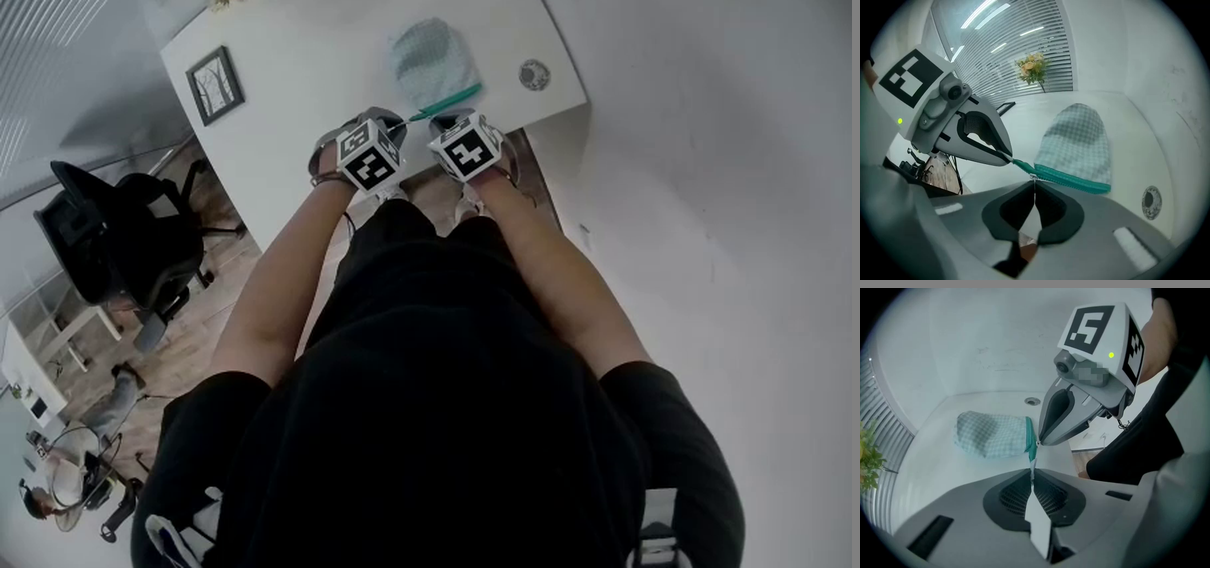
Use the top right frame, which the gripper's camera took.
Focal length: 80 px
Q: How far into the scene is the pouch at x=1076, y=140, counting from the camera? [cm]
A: 17.9cm
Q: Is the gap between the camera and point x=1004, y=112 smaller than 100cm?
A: yep
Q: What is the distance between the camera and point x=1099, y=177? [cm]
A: 12.2cm
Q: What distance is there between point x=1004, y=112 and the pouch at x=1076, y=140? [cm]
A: 42.0cm
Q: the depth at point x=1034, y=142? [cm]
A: 23.7cm
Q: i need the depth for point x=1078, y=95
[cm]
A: 37.9cm
